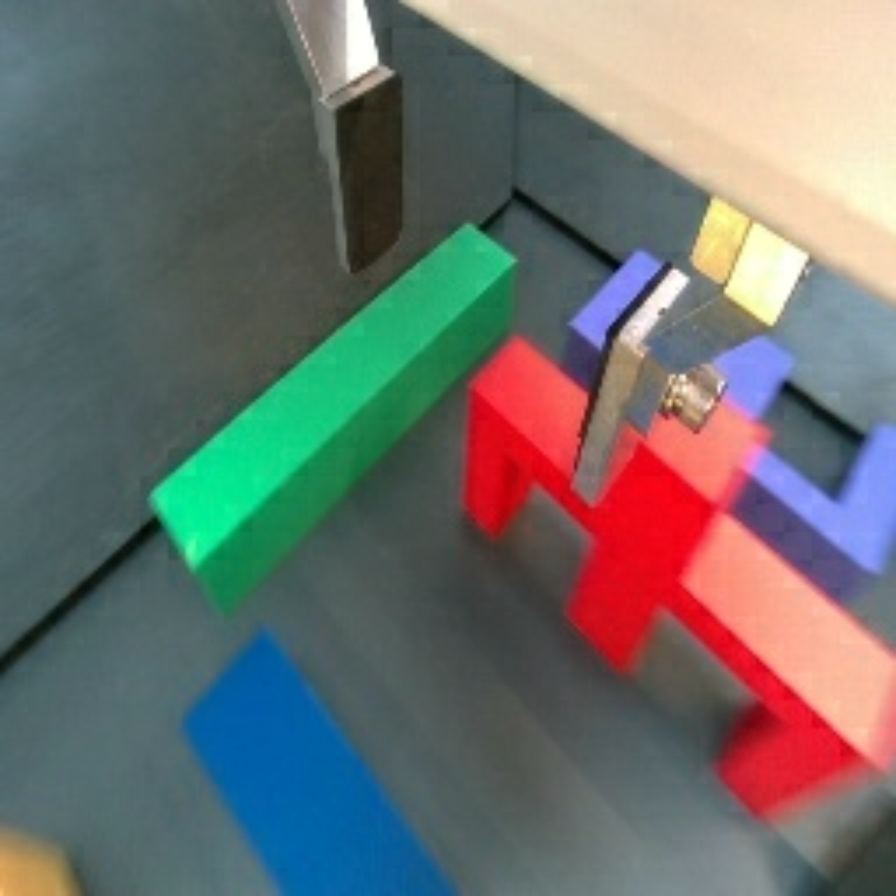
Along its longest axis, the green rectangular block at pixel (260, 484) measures 19.6 cm.
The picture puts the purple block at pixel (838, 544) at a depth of 22.8 cm.
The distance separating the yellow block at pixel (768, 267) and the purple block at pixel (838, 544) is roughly 18.7 cm.
